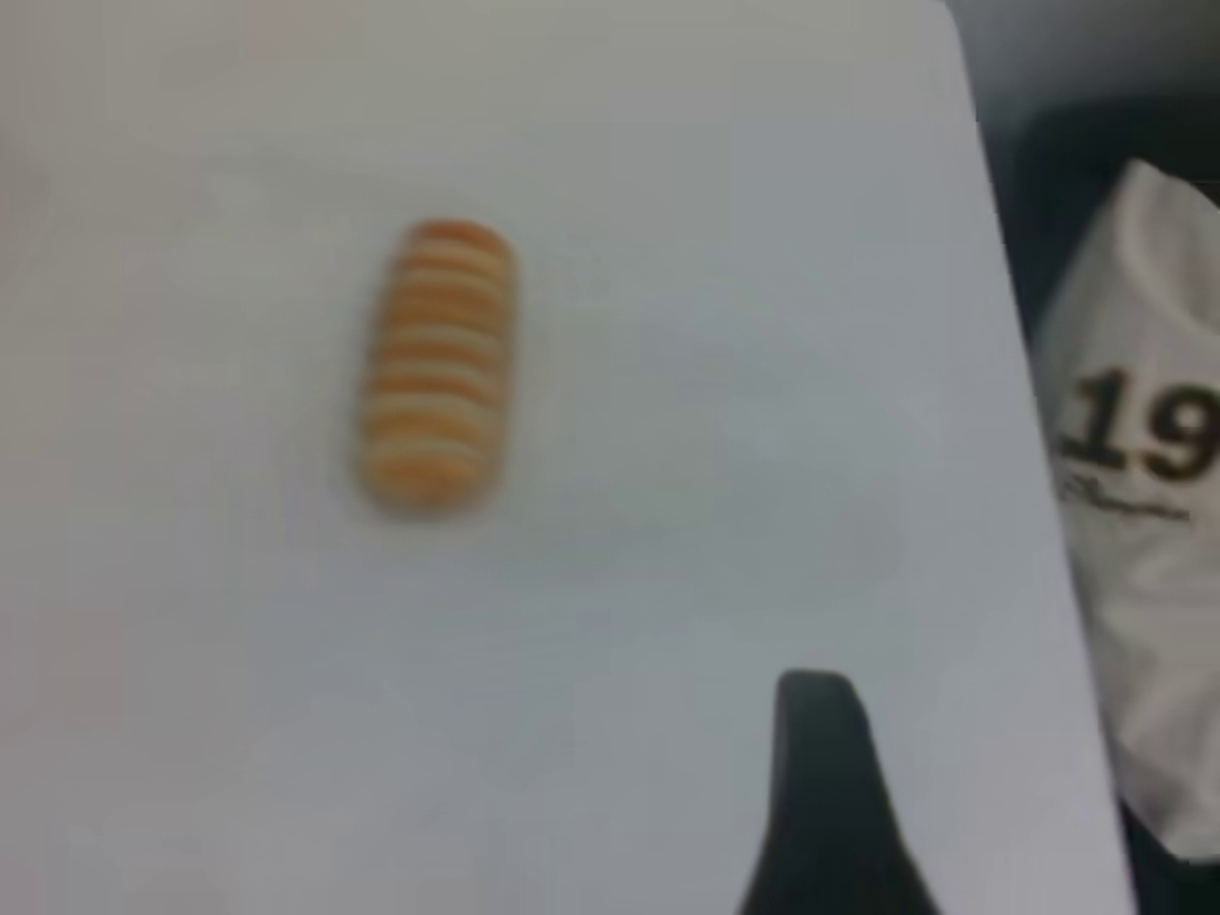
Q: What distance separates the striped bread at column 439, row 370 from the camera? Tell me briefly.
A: The depth of the striped bread at column 439, row 370 is 0.492m.
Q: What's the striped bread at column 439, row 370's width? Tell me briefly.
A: The breadth of the striped bread at column 439, row 370 is about 0.060m.
